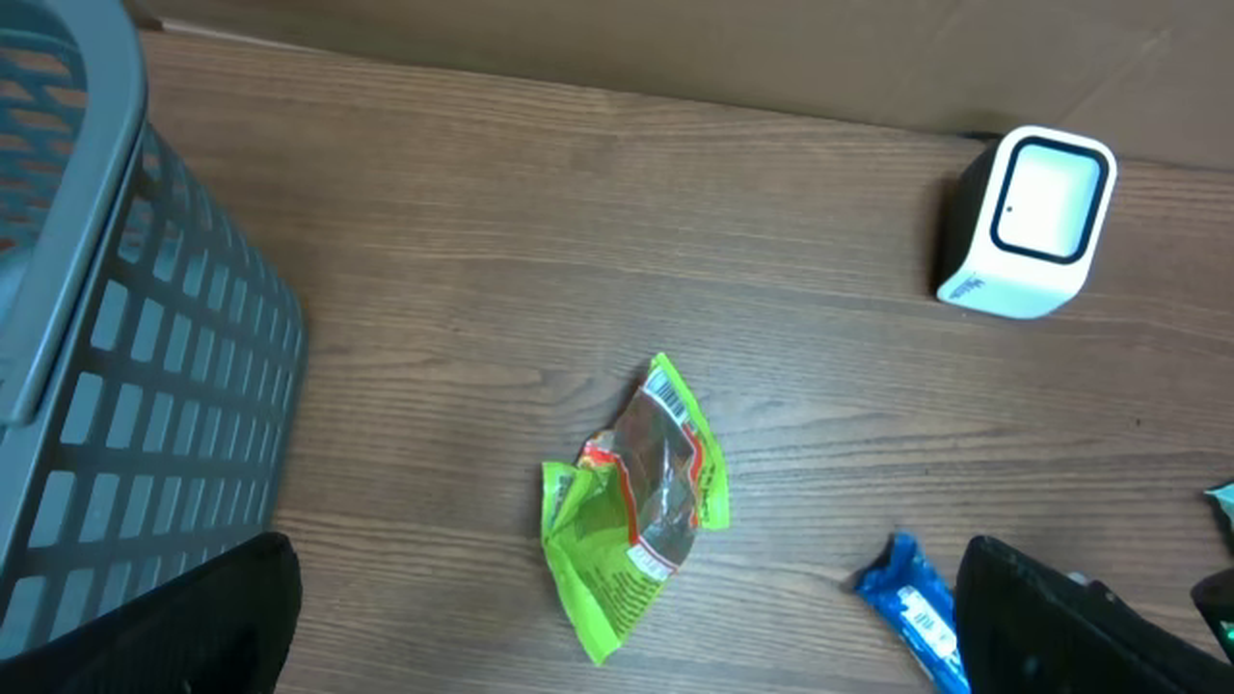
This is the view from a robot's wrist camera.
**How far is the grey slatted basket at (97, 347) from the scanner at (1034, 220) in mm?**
559

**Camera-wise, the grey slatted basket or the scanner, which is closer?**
grey slatted basket

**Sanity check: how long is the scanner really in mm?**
142

